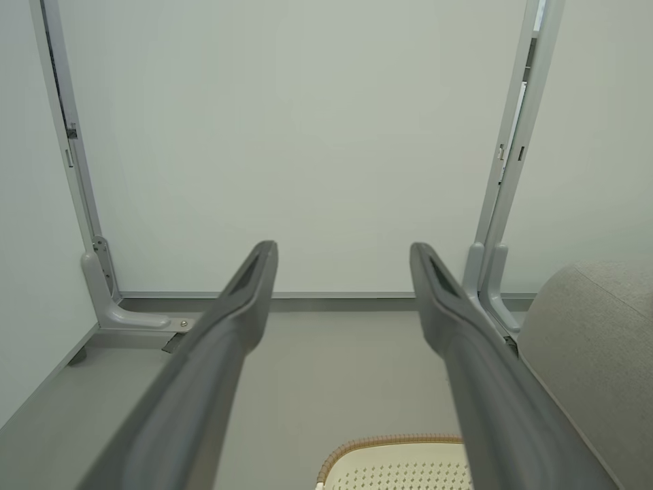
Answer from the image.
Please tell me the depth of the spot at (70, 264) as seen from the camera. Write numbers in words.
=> Six hundred sixty-two millimetres
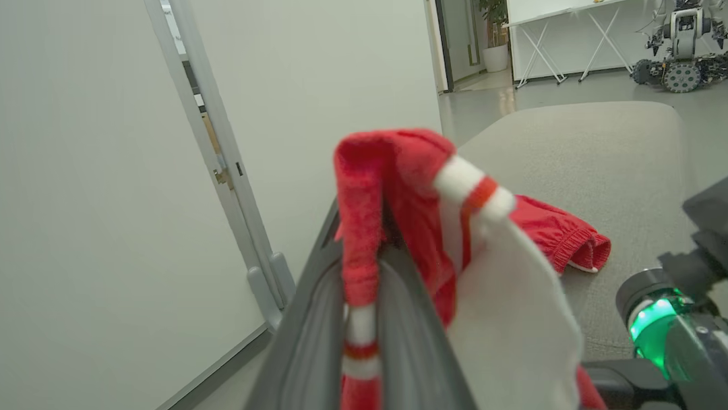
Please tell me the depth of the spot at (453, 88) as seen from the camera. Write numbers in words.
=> Four thousand five hundred twenty-eight millimetres
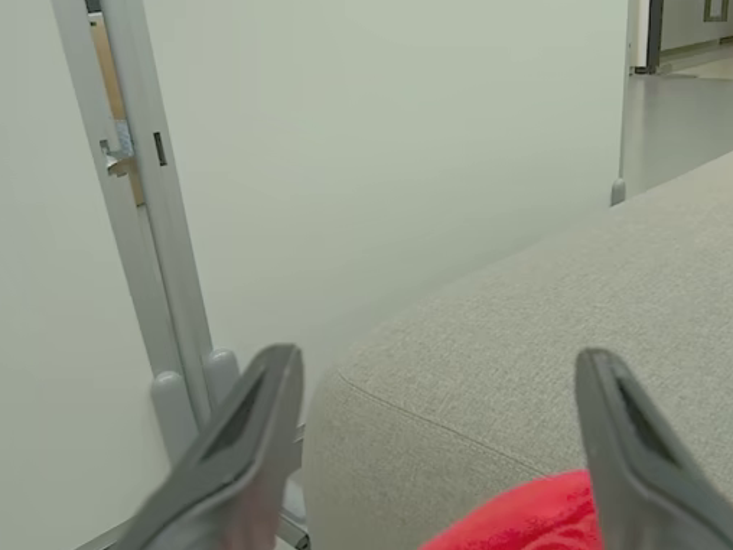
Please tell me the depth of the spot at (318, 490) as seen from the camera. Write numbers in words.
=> Six hundred five millimetres
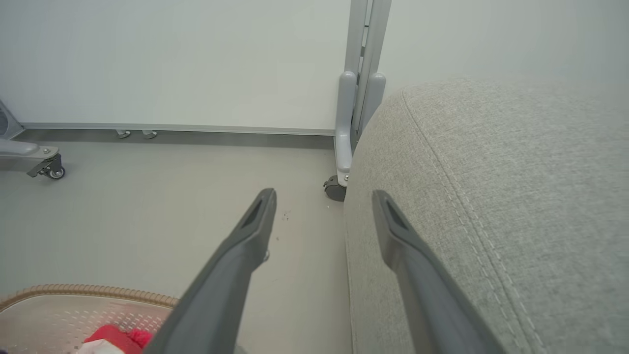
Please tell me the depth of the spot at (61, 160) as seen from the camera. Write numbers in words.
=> Six hundred sixty-three millimetres
